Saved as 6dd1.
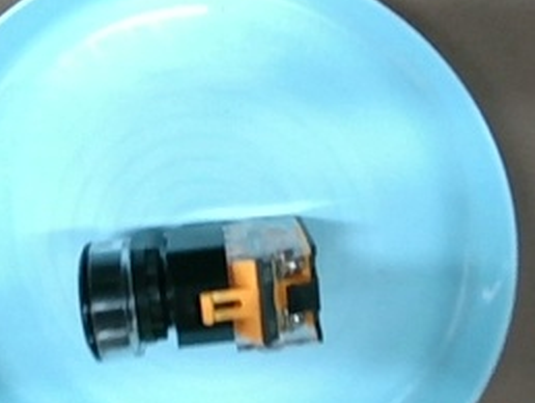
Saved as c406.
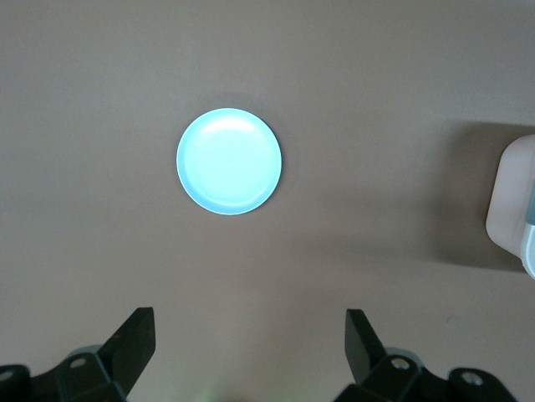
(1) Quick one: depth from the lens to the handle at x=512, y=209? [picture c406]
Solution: 49 cm.
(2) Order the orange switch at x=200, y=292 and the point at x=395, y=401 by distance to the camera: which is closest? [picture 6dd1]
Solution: The orange switch at x=200, y=292.
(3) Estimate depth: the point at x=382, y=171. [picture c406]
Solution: 57 cm.
